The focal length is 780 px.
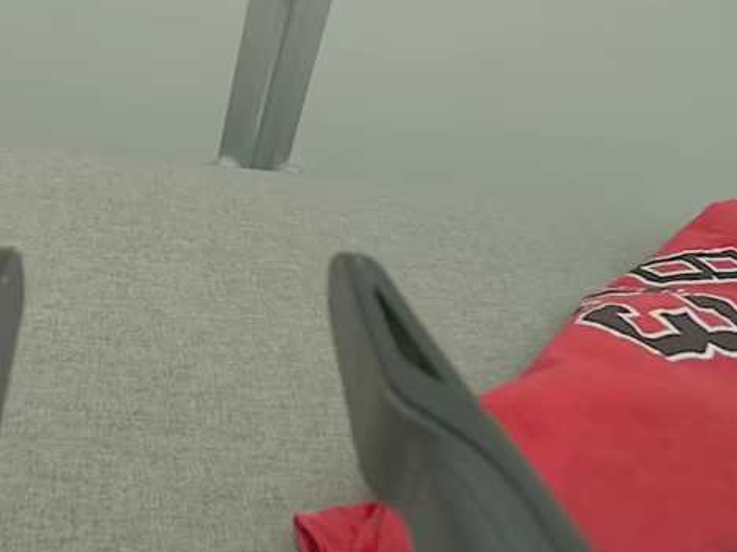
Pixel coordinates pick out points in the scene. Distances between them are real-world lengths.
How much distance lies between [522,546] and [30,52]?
2.291 feet

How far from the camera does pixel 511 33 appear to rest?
803 mm

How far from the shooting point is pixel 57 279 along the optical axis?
1.000 feet

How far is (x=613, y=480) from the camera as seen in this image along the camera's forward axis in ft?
0.846

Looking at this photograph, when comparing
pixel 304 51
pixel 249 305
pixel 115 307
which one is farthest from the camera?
pixel 304 51

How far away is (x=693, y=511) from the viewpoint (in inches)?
10.51

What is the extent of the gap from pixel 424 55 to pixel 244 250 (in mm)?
477

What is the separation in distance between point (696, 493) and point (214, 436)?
0.487 ft

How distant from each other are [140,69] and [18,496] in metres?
0.557

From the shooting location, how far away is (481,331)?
0.364 metres

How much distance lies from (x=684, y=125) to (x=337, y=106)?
0.384m

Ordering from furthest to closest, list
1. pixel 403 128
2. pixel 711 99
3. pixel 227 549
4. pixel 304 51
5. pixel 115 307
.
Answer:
pixel 711 99 → pixel 403 128 → pixel 304 51 → pixel 115 307 → pixel 227 549

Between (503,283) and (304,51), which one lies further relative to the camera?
(304,51)

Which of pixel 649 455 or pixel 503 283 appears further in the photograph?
pixel 503 283

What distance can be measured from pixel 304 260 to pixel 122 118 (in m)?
0.421

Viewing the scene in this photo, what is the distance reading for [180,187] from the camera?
16.23 inches

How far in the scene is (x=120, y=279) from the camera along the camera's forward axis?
12.50 inches

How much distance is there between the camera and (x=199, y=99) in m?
0.732

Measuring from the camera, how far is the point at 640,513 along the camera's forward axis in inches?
10.16

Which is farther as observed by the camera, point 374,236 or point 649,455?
point 374,236

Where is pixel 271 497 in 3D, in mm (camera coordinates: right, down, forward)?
(-31, 71, 250)

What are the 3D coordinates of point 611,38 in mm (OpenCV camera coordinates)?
(234, -238, 841)

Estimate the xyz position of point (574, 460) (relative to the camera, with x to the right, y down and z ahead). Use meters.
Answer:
(0.057, 0.053, 0.250)
